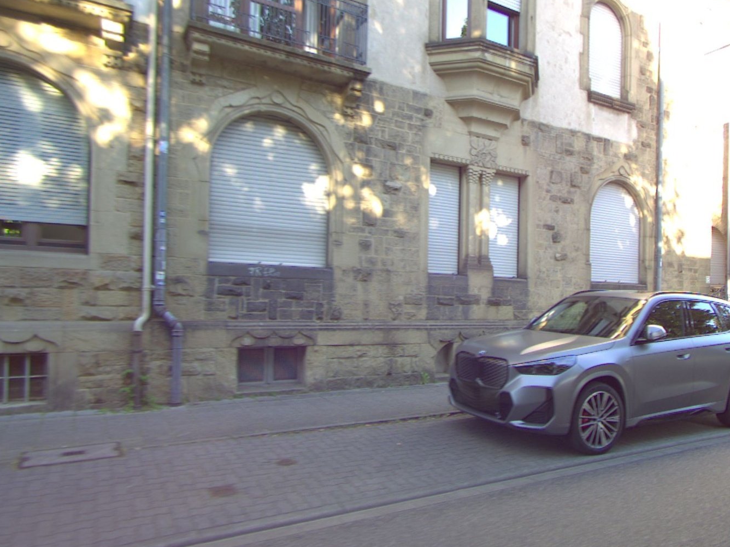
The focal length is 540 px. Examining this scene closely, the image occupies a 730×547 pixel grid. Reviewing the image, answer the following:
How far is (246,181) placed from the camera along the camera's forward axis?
311 inches

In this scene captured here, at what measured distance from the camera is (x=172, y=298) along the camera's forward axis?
7.21 meters

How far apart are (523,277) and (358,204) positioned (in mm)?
3632

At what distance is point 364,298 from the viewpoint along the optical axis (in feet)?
27.8

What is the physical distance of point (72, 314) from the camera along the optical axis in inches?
264

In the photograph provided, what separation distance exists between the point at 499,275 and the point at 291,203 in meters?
4.01

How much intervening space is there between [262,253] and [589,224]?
7.04 metres

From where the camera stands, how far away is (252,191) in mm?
7953

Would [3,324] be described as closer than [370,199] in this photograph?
Yes

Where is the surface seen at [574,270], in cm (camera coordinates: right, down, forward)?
(422, -6, 1055)

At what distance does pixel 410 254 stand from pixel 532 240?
2.78 m

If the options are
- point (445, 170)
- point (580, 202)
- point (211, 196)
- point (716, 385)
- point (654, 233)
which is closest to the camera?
point (716, 385)

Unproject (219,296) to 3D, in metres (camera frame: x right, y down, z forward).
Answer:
(-1.96, 0.30, 7.48)

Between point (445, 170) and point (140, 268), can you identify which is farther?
point (445, 170)

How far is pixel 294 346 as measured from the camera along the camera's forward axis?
8.17 metres

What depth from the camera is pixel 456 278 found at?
9301mm

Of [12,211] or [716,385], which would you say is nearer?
[716,385]

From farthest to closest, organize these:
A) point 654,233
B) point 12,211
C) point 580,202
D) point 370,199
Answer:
1. point 654,233
2. point 580,202
3. point 370,199
4. point 12,211

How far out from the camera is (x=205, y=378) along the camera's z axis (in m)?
7.27

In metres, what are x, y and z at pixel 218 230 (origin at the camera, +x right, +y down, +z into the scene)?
(-2.03, -0.57, 7.67)

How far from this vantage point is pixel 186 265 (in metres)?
7.29

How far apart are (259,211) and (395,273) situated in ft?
7.67

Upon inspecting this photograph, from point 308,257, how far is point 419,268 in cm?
189
